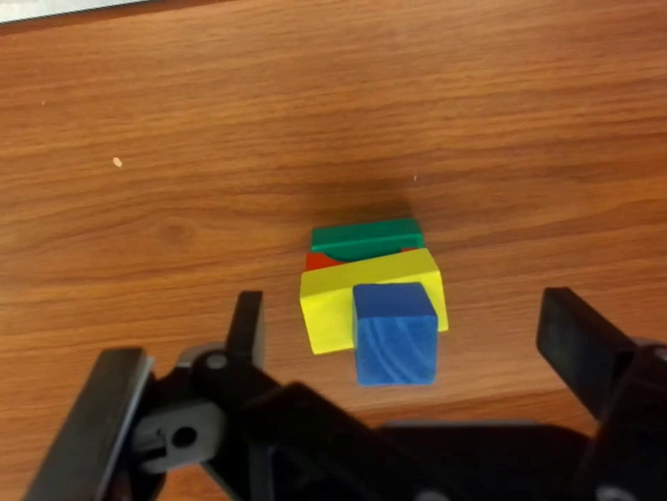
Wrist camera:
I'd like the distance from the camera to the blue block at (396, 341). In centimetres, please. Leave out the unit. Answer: 17.7
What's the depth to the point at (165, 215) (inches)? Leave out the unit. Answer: 11.4
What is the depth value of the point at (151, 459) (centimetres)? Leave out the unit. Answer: 11.0
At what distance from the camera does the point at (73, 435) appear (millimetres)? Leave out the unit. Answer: 88
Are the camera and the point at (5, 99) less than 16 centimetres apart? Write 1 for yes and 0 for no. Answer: 0
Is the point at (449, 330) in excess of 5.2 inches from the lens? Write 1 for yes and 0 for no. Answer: 1
